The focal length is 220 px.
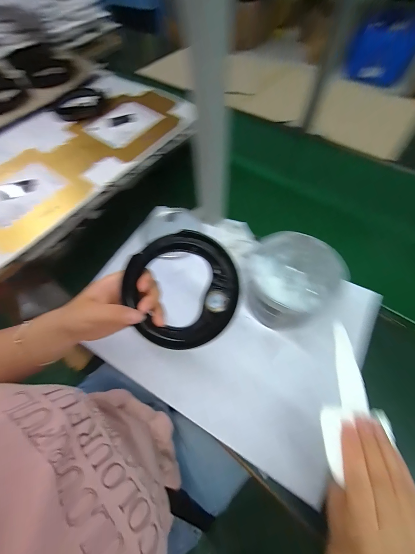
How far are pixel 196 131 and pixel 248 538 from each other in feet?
4.208

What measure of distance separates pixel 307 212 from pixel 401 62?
229.9 cm

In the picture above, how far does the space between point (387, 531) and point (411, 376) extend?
10.15 inches

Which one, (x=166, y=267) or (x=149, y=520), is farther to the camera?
(x=166, y=267)

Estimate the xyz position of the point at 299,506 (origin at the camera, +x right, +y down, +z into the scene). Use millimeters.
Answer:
(118, 292, 286)

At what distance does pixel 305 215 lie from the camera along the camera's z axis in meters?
0.607

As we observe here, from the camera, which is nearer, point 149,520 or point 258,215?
point 149,520

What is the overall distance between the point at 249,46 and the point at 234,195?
2363mm

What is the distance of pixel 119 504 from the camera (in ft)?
0.647

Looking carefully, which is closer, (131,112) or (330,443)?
(330,443)

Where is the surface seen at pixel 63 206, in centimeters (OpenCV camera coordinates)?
(-24.7, -12.1, 38.5)

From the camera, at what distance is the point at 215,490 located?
1.392 ft

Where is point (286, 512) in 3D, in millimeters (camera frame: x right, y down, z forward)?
(277, 825, 785)

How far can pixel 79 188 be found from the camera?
397mm

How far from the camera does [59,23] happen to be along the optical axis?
812 millimetres

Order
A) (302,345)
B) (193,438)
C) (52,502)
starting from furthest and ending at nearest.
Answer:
(193,438) → (302,345) → (52,502)

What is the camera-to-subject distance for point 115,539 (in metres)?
0.178

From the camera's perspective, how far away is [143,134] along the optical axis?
46.3 centimetres

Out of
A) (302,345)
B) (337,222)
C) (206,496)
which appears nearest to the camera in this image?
(302,345)

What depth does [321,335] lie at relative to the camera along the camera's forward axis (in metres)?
0.363

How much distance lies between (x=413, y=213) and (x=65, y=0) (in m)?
1.437

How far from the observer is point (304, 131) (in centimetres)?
64.2

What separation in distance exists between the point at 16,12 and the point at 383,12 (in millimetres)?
2164
